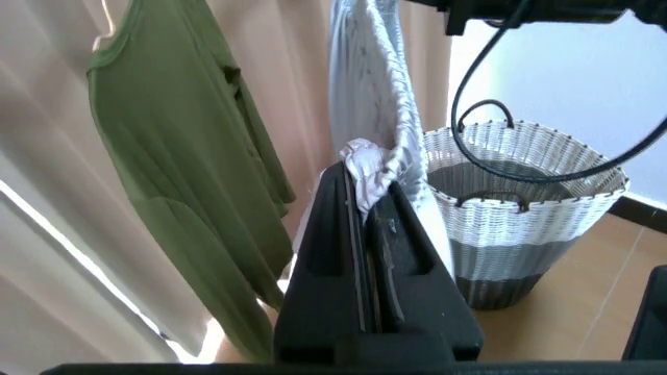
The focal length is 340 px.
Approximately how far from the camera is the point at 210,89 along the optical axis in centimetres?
56.6

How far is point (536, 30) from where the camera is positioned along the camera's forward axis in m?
1.07

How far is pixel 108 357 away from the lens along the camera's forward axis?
0.79m

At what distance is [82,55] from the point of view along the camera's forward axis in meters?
0.53
